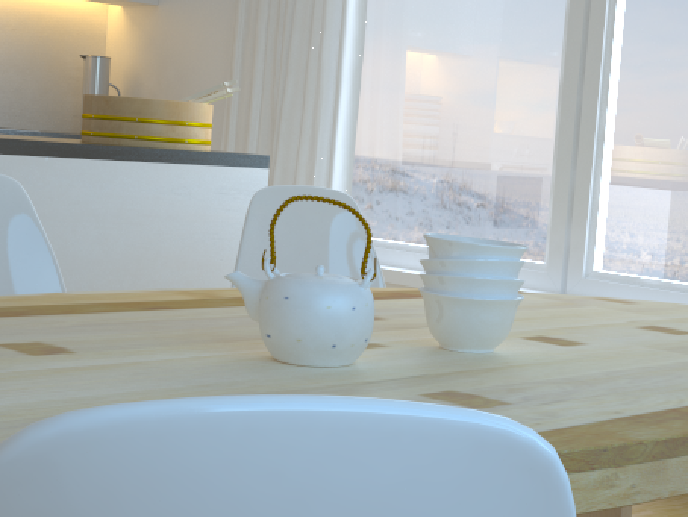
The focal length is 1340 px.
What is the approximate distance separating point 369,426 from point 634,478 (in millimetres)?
851

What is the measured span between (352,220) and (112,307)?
43.3 inches

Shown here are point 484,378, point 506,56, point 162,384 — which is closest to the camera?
point 162,384

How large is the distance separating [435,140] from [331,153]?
42cm

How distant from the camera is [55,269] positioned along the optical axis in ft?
8.75

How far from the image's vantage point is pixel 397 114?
5181mm

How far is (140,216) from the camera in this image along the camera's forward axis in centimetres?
372

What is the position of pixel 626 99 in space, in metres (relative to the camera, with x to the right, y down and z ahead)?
(0.94, -0.53, 4.43)

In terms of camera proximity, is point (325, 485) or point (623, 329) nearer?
point (325, 485)

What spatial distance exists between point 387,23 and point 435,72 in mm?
327

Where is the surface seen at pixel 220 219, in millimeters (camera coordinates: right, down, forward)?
(-355, -114, 3916)

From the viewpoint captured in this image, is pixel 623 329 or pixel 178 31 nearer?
pixel 623 329

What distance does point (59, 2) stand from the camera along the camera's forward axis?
6204 mm

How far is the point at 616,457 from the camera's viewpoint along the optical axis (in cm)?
134

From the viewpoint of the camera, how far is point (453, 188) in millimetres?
4980

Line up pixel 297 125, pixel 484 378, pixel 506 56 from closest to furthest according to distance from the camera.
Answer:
pixel 484 378
pixel 506 56
pixel 297 125

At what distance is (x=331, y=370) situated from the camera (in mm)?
1660

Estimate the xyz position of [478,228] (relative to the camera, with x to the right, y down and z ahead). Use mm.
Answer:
(492, -111, 4896)

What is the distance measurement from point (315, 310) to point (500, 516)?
1048 millimetres

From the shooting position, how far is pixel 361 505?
58 cm

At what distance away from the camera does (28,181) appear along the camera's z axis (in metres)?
3.47

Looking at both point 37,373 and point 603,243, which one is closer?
point 37,373

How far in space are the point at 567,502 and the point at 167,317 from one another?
1464 millimetres
